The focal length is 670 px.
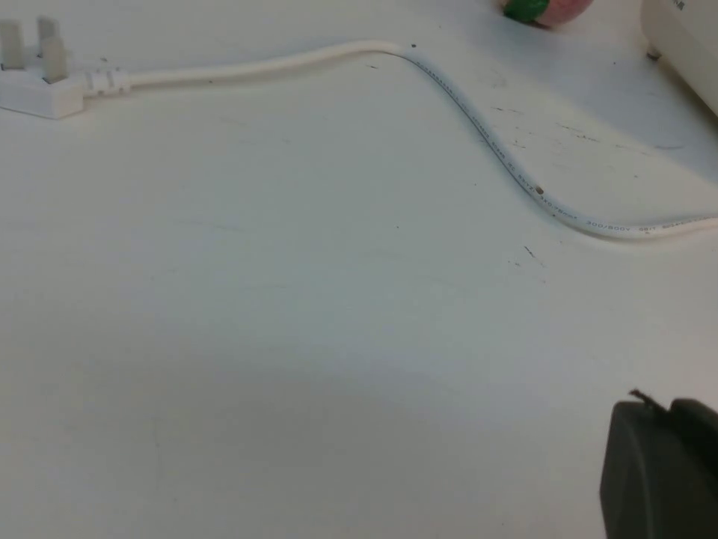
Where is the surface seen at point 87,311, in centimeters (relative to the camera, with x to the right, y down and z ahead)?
(-9.1, 1.4, 23.4)

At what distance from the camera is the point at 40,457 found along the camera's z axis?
0.647ft

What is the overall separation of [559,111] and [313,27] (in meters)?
0.160

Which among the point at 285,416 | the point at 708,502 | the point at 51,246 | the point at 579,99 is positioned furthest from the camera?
the point at 579,99

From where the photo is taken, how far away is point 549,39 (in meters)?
0.489

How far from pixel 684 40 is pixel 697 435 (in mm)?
446

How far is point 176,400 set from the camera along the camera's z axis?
0.720 feet

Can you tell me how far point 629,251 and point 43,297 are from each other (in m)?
0.265

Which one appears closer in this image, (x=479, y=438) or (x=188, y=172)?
(x=479, y=438)

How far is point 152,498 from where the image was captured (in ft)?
0.646

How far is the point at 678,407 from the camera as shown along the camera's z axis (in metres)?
0.108

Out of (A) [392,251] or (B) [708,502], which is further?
(A) [392,251]

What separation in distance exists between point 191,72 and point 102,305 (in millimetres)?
148

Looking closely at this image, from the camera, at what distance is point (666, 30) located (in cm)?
48.2

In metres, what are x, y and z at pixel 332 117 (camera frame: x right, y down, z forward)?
(-0.013, -0.078, 0.349)

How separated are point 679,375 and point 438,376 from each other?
11.4cm

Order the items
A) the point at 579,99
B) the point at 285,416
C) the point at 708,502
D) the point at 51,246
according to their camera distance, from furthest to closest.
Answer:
the point at 579,99, the point at 51,246, the point at 285,416, the point at 708,502

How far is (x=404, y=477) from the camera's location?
220 mm

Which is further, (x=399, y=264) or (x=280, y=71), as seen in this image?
(x=280, y=71)

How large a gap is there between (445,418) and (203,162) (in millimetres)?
153

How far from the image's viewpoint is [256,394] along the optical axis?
22.8cm

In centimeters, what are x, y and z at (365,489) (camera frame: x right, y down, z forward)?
(0.2, 7.0, 21.4)

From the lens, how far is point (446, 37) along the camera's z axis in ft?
1.467
